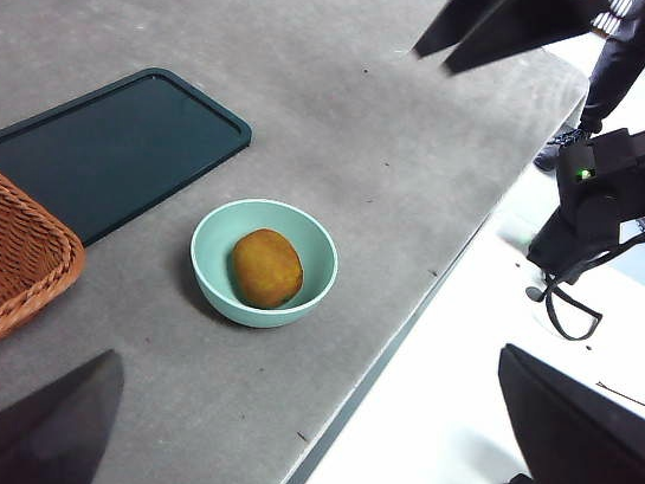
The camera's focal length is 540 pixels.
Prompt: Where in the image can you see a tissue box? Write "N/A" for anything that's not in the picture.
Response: N/A

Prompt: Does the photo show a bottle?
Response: no

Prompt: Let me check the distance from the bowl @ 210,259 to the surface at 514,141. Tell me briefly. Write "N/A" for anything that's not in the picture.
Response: roughly 0.479 m

